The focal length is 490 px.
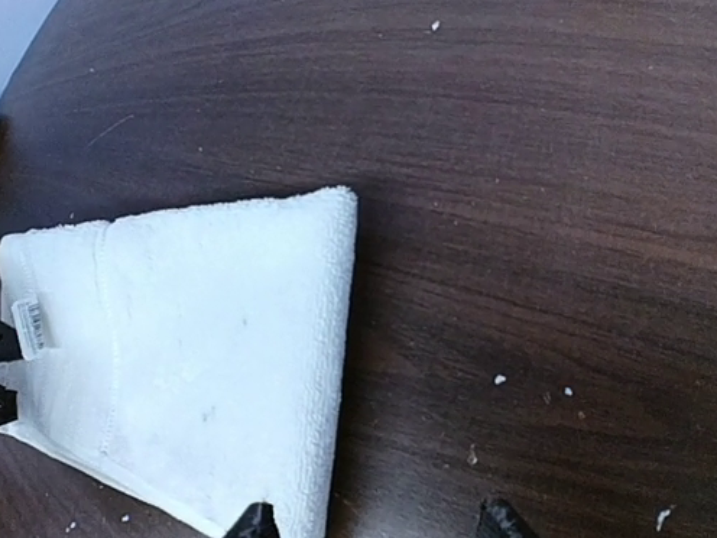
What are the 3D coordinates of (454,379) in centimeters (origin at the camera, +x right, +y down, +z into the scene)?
(3.0, 3.5, 15.0)

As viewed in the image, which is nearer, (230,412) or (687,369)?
(687,369)

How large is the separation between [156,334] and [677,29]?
9.57 inches

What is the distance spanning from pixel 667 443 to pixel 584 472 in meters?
0.026

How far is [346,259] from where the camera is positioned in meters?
0.158

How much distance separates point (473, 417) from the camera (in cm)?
14.3

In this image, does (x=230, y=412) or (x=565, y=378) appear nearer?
(x=565, y=378)

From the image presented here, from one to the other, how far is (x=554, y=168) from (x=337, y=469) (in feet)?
0.413

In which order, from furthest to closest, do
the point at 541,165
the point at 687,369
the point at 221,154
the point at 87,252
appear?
the point at 221,154 > the point at 87,252 > the point at 541,165 > the point at 687,369

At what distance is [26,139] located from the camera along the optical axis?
37.9cm

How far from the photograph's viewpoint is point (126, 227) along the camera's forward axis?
0.200 metres

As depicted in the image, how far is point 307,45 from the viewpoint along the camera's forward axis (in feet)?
0.753

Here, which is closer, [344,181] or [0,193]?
[344,181]

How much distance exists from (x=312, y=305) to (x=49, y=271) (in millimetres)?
152

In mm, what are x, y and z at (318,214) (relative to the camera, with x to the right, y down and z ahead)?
(-13, -18, 163)

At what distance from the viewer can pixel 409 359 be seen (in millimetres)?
158

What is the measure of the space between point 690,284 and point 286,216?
0.440ft

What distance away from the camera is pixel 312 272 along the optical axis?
16.0cm

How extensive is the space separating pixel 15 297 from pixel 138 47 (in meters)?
0.207

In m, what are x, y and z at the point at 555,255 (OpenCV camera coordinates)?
(0.062, -0.004, 0.147)

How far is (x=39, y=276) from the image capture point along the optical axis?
21.6 cm

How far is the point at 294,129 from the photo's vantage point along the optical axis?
21.4 centimetres

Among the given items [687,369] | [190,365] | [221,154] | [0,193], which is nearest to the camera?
[687,369]
